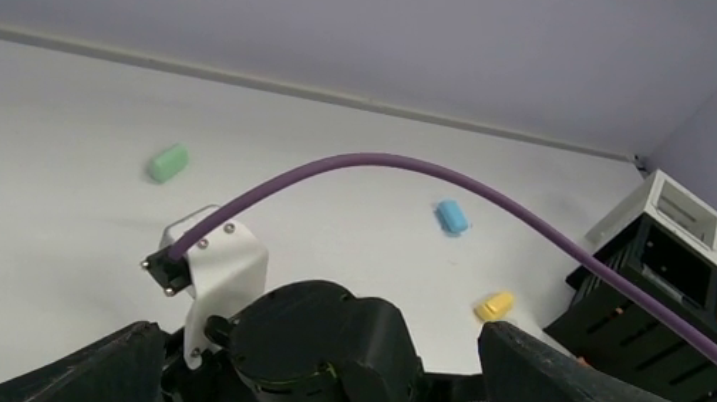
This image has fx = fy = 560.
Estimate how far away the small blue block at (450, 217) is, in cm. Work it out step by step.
Actual size ≈ 4.5 cm
Edges: (443, 201), (459, 234)
Size in pixels = √((459 - 443)² + (234 - 201)²) = 37 px
Distance = focal length × actual size / size in pixels = 560 × 4.5 / 37 = 68.1 cm
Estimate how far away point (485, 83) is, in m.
0.784
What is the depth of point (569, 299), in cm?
66.0
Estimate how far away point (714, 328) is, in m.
0.507
